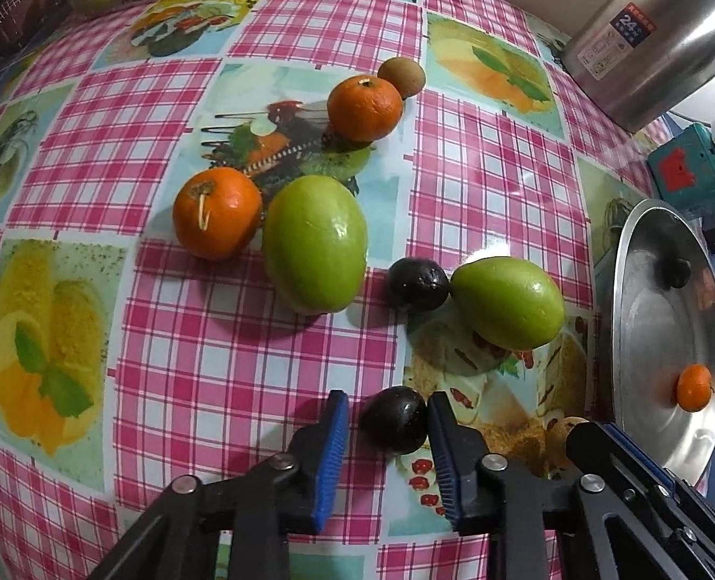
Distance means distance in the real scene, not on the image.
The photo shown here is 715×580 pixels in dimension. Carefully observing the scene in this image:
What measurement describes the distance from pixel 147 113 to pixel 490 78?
22.6 cm

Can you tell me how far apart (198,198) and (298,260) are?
44 mm

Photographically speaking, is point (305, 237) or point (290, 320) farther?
point (290, 320)

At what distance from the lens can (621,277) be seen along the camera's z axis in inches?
5.12

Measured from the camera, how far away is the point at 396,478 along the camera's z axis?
122mm

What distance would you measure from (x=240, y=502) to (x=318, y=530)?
1.9 centimetres

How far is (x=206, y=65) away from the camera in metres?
0.153

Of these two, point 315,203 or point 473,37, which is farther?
point 473,37

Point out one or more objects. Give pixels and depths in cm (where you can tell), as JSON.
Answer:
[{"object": "dark plum", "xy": [393, 426], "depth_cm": 11.1}, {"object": "steel kettle", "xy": [663, 38]}, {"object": "brown kiwi-like fruit", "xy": [401, 77], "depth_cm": 15.1}]

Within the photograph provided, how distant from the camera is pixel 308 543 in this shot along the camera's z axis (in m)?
0.108

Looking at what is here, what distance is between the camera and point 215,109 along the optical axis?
0.148m

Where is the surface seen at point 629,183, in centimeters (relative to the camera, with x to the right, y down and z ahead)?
(22.9, -9.8, 20.0)

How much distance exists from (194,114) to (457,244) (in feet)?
0.514

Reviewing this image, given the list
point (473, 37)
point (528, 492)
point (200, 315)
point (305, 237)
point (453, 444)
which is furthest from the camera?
point (473, 37)

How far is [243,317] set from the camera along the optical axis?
12.8cm

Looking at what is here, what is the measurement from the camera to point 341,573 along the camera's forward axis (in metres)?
0.106

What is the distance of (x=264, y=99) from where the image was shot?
154mm

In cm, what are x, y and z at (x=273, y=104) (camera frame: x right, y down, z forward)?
(-4.7, -10.0, 15.4)
